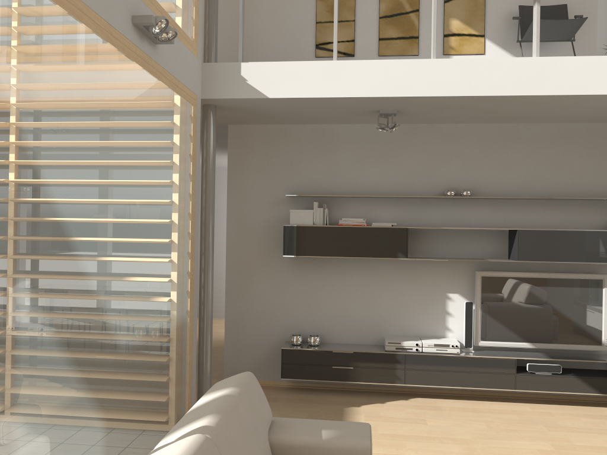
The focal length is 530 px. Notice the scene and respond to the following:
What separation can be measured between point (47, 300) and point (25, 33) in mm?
1115

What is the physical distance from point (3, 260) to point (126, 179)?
1121 mm

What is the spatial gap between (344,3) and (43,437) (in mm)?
4703

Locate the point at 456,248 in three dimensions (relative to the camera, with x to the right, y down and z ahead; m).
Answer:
(1.52, 0.21, 5.24)

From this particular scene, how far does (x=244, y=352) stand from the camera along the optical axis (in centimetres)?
547

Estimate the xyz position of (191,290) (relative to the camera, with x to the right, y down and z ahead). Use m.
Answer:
(-0.90, 0.51, 4.25)

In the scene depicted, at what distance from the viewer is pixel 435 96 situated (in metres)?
4.19

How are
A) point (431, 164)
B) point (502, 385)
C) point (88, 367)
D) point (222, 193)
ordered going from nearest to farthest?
point (88, 367) < point (502, 385) < point (431, 164) < point (222, 193)

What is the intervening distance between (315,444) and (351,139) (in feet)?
11.2

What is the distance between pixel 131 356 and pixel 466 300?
3.37 meters

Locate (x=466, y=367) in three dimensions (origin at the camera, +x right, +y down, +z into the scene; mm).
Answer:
(1533, 1311, 4936)

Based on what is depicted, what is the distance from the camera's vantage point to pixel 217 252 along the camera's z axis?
940cm

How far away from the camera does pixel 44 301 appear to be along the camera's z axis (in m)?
2.27

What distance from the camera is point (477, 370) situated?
4922mm

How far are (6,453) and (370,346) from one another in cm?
371

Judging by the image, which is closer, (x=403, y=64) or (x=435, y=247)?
(x=403, y=64)

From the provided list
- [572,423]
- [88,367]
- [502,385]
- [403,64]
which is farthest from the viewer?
[502,385]

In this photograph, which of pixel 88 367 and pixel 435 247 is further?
pixel 435 247

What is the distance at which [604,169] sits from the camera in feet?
16.7

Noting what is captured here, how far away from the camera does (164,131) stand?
11.8 feet

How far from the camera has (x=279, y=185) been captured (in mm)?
5438

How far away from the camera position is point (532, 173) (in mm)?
5166

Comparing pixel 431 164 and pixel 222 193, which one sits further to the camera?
pixel 222 193
